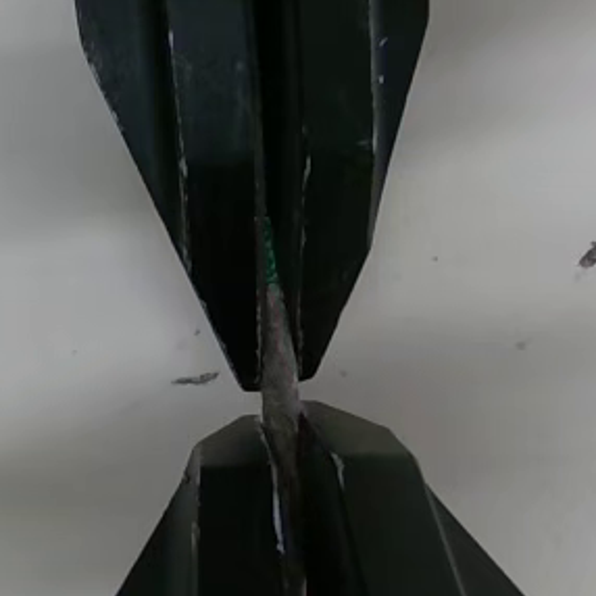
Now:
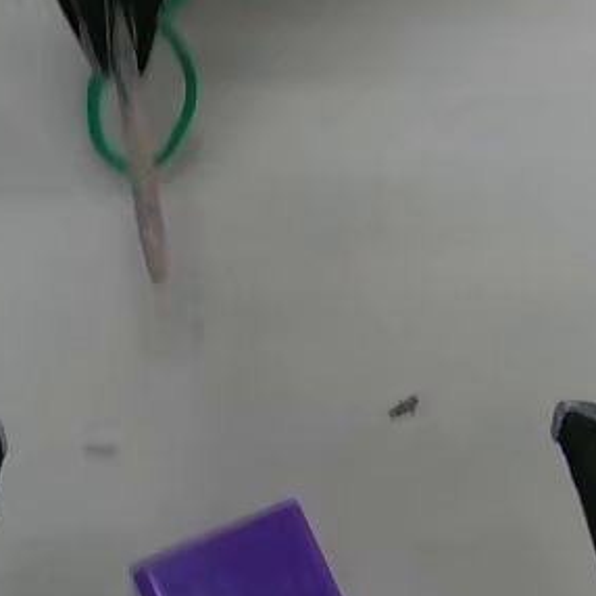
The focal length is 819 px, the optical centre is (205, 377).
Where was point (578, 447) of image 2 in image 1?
on the gripper
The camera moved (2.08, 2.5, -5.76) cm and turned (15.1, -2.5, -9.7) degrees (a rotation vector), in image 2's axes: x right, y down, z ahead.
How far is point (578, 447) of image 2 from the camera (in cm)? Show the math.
Match in image 1: it moves with the camera, so can't triangulate
Depth ≈ 10.1 cm
